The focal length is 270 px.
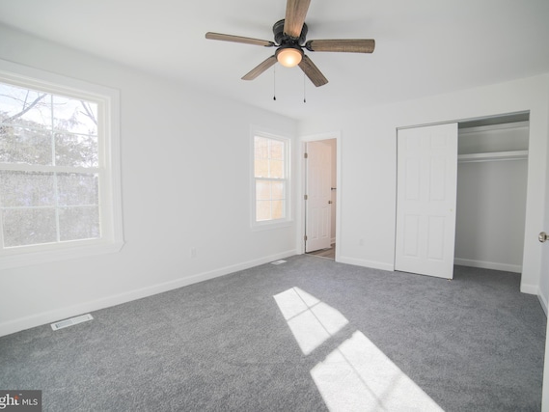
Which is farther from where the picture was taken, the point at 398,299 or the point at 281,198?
the point at 281,198

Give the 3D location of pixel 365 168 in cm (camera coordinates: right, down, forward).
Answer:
(146, -60, 424)

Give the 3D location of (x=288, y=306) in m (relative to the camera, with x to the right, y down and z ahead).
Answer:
(0.15, 1.05, 2.80)

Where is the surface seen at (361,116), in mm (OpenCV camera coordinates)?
(1392, -1428, 4238)

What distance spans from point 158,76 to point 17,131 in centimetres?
141

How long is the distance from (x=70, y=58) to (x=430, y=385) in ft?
12.7

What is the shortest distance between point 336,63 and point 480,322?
9.25ft

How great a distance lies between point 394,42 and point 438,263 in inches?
114

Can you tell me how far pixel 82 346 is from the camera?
83.4 inches

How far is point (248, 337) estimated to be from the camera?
7.27ft

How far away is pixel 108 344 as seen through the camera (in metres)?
2.14

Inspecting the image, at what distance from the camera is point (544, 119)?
292cm

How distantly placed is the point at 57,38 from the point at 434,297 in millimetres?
4480

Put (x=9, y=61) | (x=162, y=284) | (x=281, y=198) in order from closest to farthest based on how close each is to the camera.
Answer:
(x=9, y=61), (x=162, y=284), (x=281, y=198)

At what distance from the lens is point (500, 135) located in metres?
4.00

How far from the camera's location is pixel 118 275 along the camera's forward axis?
2.89 meters

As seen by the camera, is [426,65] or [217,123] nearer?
[426,65]

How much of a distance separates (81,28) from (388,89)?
127 inches

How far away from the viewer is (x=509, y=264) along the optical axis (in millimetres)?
3920

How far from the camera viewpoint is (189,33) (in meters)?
2.27

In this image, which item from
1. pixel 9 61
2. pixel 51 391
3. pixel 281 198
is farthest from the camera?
pixel 281 198

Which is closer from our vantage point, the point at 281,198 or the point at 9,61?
the point at 9,61

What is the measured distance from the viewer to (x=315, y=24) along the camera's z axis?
6.89 ft
